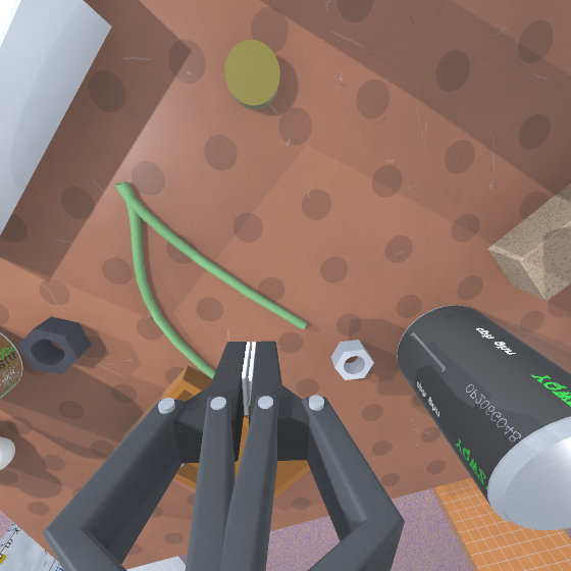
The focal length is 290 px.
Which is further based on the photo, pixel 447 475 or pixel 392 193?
pixel 447 475

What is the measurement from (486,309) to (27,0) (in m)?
0.297

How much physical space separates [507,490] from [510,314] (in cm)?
14.0

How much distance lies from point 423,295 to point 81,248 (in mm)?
235

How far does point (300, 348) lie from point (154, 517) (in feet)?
0.776

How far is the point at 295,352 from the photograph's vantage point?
0.740 feet

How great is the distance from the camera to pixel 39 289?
195 millimetres

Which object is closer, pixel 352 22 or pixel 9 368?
pixel 352 22

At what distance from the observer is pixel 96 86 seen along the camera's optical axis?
0.510 ft

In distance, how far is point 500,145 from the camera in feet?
0.586

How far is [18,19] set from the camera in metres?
0.107

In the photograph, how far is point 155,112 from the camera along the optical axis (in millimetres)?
162

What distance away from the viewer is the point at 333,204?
18.6cm

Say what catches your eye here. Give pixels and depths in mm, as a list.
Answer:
- cap (252, 73): 147 mm
- nut (355, 366): 227 mm
- can (496, 411): 138 mm

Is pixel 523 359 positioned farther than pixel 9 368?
No

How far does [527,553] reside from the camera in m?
0.938

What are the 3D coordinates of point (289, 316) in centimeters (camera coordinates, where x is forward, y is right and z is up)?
(20.7, 0.3, -2.2)

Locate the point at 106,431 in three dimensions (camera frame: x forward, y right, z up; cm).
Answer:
(24.4, -14.9, -12.2)
